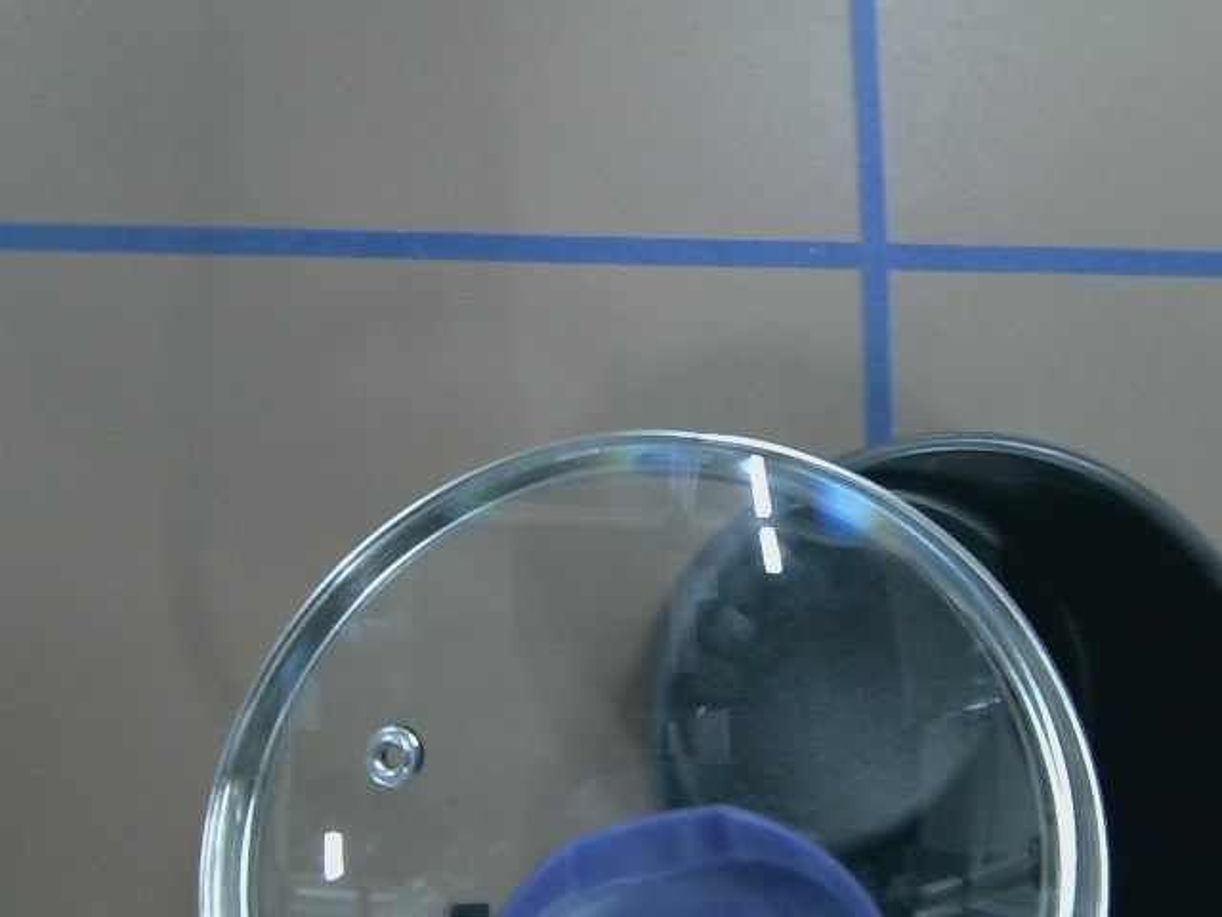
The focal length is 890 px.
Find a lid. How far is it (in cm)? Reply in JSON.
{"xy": [778, 591], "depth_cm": 24.4}
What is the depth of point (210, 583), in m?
0.310
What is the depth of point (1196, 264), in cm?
32.8
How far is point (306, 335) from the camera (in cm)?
31.6
